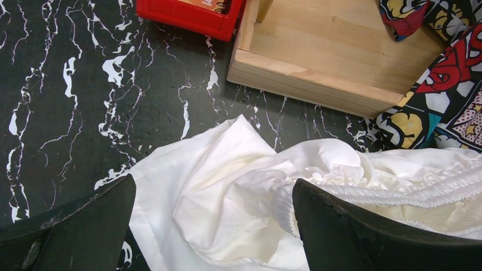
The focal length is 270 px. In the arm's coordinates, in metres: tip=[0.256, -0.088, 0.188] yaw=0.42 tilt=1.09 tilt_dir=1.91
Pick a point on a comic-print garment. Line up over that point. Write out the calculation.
Comic-print garment: pixel (435, 117)
Going straight down, the gripper lands at: (194, 194)
Error right in the image ≈ 0.286 m
Error up in the image ≈ 0.093 m
Image right, in the arm's axes = (cos(yaw), sin(yaw)) = (cos(0.42), sin(0.42)) = (0.913, 0.408)
Image up, in the arm's axes = (-sin(yaw), cos(yaw)) = (-0.408, 0.913)
Move = error right × image right + error up × image up = 0.286 × (0.913, 0.408) + 0.093 × (-0.408, 0.913) = (0.223, 0.202) m
New position = tip + move = (0.256, -0.088) + (0.223, 0.202) = (0.479, 0.114) m
Distance to move = √(0.223² + 0.202²) = 0.301 m
Lined up to begin with (within 0.02 m)? 0.301 ≥ 0.02, so no
